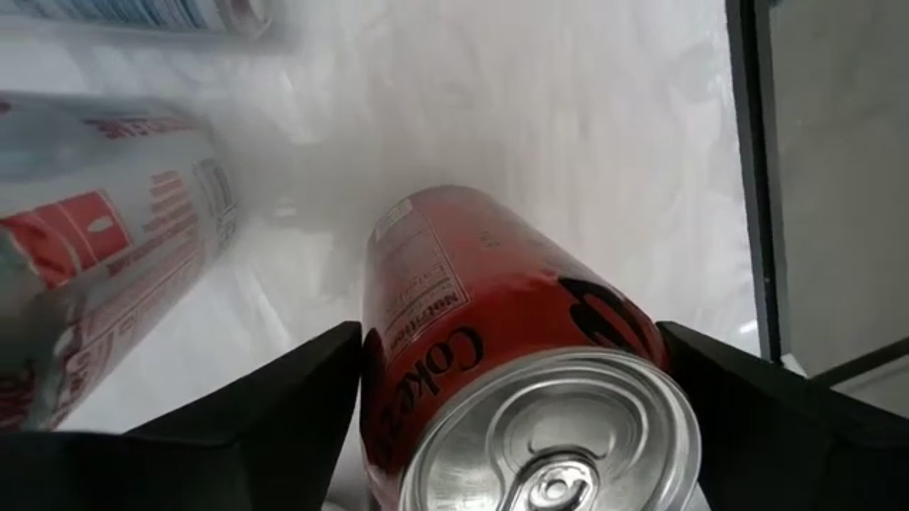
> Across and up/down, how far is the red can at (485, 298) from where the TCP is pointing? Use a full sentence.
The planar move that aligns the end effector with the red can at (485, 298) is 0.5 cm left and 2.2 cm up.
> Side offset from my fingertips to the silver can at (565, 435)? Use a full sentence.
The side-to-side move that centers the gripper on the silver can at (565, 435) is 0.8 cm right.
